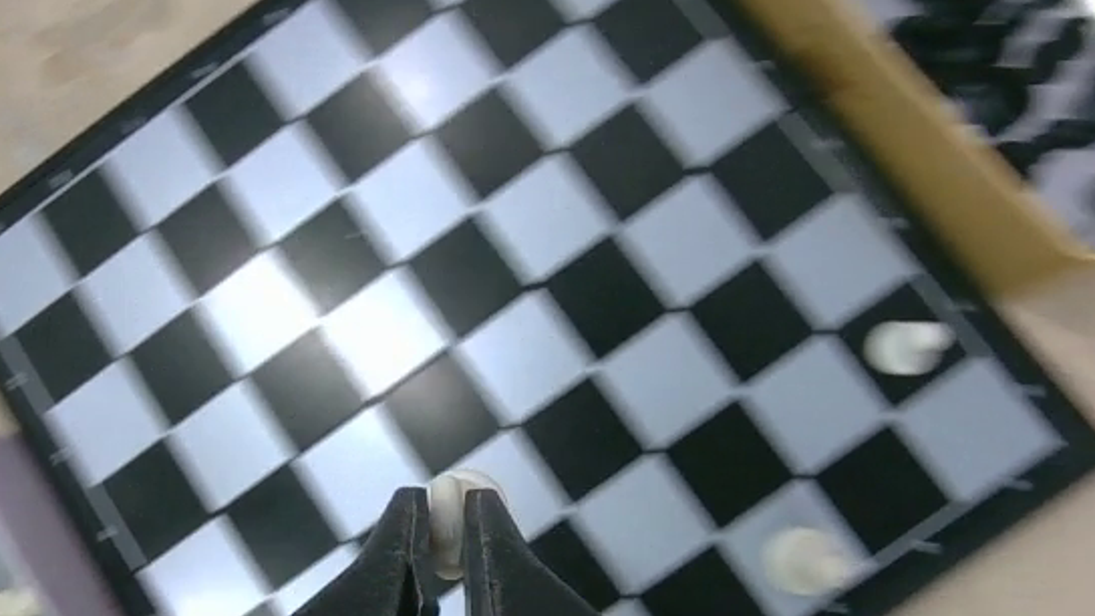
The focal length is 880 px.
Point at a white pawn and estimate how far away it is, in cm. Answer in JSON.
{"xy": [906, 347], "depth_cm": 25.7}
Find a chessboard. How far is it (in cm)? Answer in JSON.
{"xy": [480, 230], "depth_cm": 28.2}
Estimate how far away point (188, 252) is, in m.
0.30
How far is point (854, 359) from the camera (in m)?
0.26
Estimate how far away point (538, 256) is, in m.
0.28
